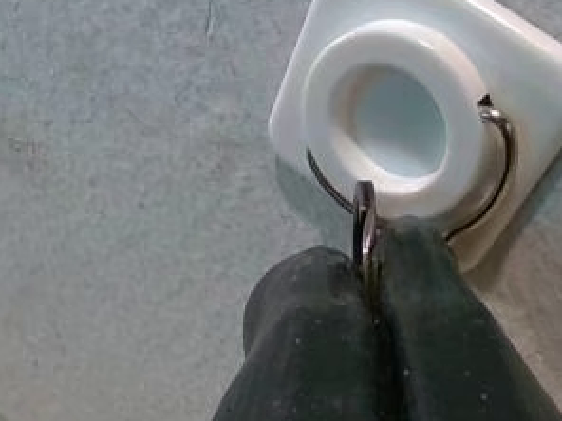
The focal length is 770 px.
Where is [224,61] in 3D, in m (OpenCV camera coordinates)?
(-0.010, -0.027, 0.139)

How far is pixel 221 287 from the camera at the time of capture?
0.17m

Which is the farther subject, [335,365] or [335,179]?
[335,179]

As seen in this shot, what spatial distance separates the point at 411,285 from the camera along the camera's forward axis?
0.09m

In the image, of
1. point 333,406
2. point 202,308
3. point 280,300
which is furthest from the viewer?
point 202,308

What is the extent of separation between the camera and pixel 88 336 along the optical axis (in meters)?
0.21

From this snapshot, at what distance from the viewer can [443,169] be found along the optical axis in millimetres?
111

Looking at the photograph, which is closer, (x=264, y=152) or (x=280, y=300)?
(x=280, y=300)

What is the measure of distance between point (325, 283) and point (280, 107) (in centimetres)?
4.5

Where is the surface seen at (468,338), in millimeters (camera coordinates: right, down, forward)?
(18, 13, 74)

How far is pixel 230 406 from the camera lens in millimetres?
69

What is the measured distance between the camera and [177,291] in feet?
0.58

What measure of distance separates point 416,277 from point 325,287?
12 millimetres

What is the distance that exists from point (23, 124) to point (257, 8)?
8.2cm

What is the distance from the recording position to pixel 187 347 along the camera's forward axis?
0.18 m

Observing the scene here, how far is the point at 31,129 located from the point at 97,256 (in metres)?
0.03

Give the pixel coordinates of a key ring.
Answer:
[365,217]

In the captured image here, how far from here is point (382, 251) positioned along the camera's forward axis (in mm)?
106
